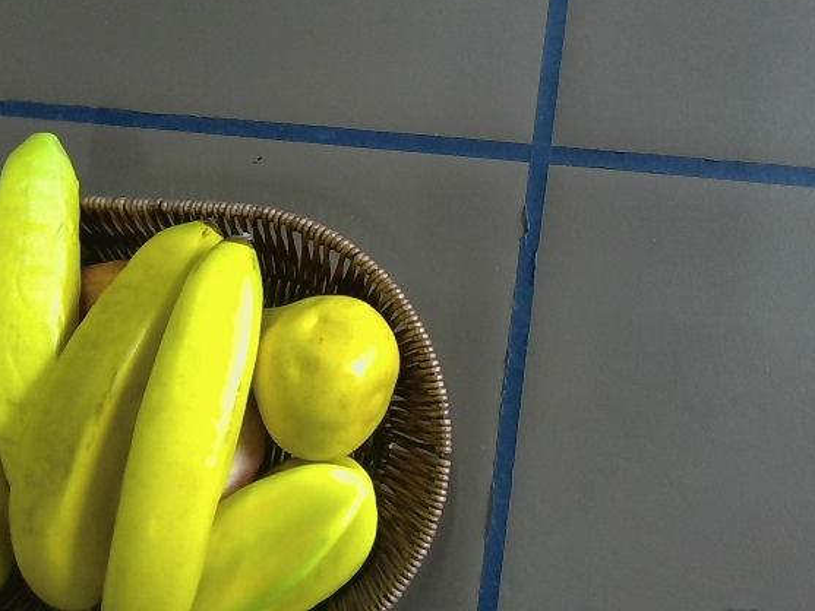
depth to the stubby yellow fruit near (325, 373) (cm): 29.0
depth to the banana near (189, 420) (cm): 27.0
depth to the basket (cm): 35.3
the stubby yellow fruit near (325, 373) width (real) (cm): 6.3
